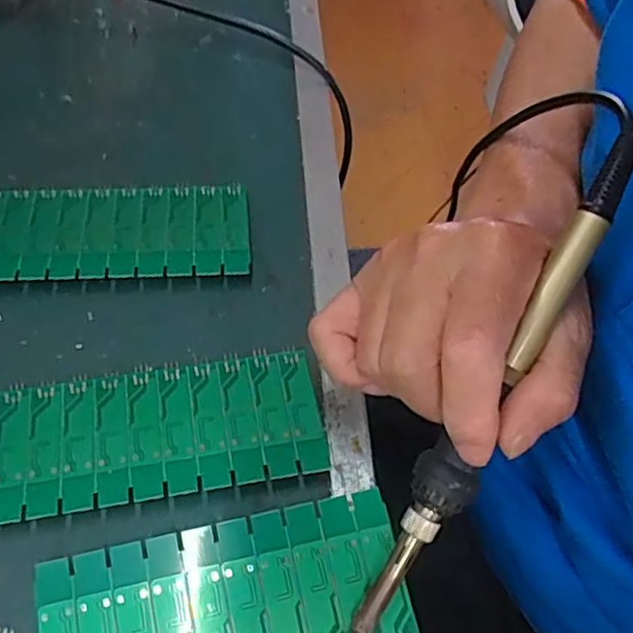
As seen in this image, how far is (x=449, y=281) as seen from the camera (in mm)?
227

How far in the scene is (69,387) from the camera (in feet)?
0.964

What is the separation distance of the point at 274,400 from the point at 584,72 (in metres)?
0.229

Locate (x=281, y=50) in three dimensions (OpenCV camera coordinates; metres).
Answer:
(-0.022, -0.166, 0.417)

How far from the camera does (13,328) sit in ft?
1.029

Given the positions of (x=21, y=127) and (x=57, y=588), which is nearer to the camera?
(x=57, y=588)

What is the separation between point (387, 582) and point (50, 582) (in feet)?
0.420

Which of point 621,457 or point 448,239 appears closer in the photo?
point 448,239

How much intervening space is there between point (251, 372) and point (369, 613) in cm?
11.9

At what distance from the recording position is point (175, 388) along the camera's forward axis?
29.7 cm

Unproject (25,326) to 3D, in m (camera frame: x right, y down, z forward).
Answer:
(-0.141, 0.005, 0.315)

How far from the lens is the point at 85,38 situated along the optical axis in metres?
0.425

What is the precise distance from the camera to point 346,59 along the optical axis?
1.554 meters

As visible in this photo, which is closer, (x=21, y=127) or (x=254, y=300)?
(x=254, y=300)

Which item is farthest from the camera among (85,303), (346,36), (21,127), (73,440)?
(346,36)

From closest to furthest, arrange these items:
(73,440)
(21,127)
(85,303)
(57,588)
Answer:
(57,588)
(73,440)
(85,303)
(21,127)

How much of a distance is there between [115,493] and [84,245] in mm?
128

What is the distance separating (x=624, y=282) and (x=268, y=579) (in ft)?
0.593

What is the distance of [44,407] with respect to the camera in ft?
0.941

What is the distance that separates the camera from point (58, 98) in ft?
1.296

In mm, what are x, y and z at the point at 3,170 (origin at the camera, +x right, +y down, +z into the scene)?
(-172, -80, 363)

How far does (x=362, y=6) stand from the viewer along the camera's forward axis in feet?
5.332

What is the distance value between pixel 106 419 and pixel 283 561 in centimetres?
9.9
